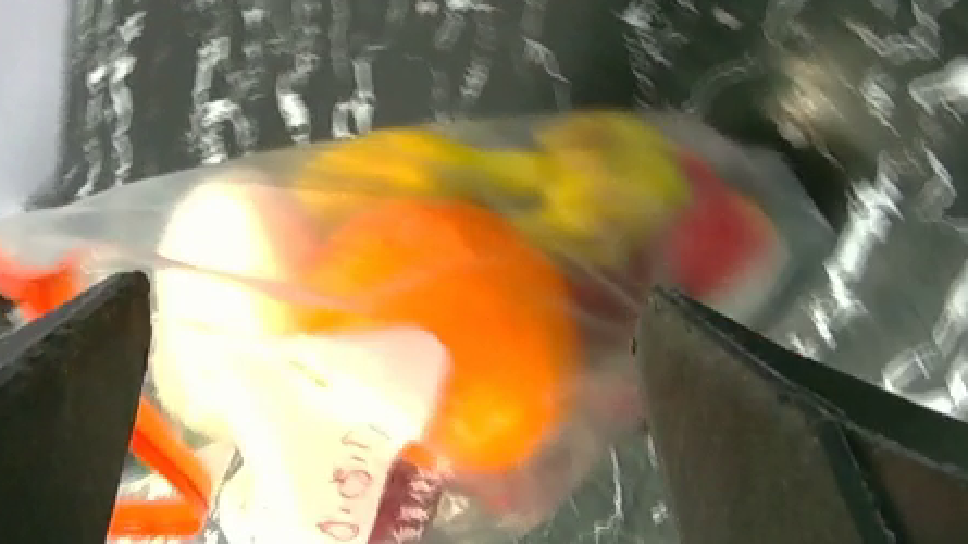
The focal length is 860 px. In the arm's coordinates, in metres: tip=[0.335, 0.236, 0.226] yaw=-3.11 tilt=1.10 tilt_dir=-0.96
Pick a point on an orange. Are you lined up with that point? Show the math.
Orange: at (440, 266)
Spot straight below the gripper: (835, 228)
Error right in the image ≈ -0.038 m
Error up in the image ≈ -0.002 m
Image right, in the arm's axes = (cos(yaw), sin(yaw)) = (cos(-3.11), sin(-3.11)) = (-1.000, -0.032)
Image up, in the arm's axes = (-sin(yaw), cos(yaw)) = (0.032, -1.000)
Move = error right * image right + error up * image up = -0.038 * (-1.000, -0.032) + (-0.002) * (0.032, -1.000) = (0.038, 0.003) m
New position = tip + move = (0.335, 0.236) + (0.038, 0.003) = (0.373, 0.239) m
Length of the move = sqrt(0.038^2 + 0.003^2) = 0.038 m
Lined up (within 0.02 m)? 0.038 >= 0.02, so no
